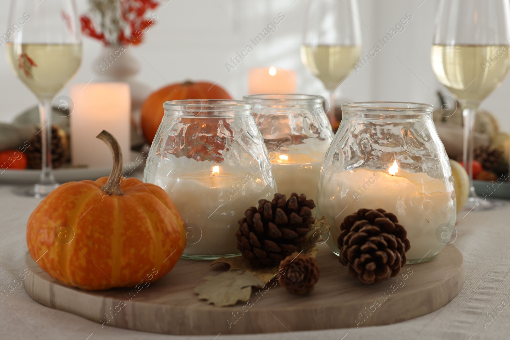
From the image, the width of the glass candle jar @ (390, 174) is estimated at 103 mm.
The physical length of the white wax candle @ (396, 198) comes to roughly 94 mm.
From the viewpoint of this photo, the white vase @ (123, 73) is 1132 mm away.
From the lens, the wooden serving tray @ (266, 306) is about 483 mm away.
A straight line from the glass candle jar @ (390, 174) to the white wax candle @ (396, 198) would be 18 mm long.
